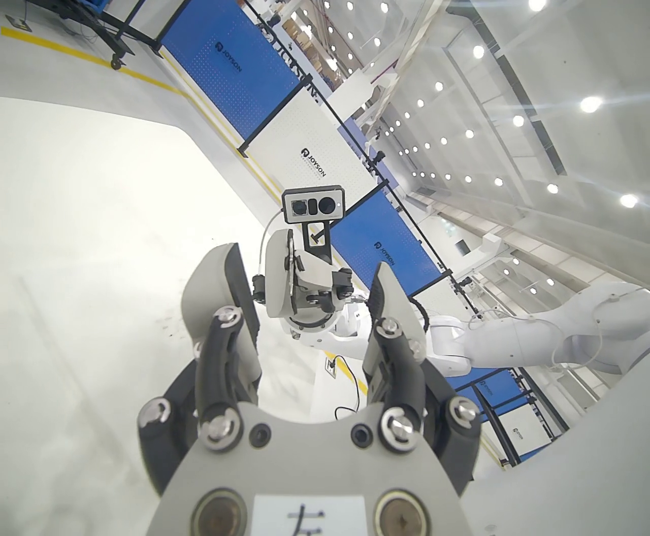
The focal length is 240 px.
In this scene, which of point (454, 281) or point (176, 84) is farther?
point (454, 281)

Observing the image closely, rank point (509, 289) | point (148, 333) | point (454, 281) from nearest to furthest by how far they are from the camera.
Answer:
point (148, 333), point (454, 281), point (509, 289)

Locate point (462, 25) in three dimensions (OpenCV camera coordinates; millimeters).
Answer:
(3050, -5075, 4586)

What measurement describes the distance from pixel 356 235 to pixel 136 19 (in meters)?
3.368

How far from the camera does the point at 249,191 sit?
255.4cm

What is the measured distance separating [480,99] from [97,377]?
24.431 ft

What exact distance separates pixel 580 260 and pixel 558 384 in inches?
106.46

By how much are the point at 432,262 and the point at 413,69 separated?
5.846m

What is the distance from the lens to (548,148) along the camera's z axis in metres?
4.664

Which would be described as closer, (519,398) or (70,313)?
(70,313)

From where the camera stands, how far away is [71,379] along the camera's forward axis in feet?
0.597

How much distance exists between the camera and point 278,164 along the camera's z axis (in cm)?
302.5

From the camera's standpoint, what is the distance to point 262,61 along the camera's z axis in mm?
2544

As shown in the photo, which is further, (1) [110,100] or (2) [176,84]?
(2) [176,84]

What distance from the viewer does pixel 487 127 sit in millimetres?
5321

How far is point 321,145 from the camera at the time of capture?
113.85 inches

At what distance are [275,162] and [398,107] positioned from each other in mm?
5521

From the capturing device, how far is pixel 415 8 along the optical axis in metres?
5.045

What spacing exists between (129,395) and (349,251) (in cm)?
338.7

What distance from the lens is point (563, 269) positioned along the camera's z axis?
16.156 ft

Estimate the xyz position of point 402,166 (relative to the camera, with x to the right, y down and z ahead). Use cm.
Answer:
(261.2, -309.1, 725.4)

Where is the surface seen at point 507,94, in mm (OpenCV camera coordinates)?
(3963, -3599, 4670)

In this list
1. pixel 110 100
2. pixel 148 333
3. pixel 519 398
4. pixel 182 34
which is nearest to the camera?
pixel 148 333
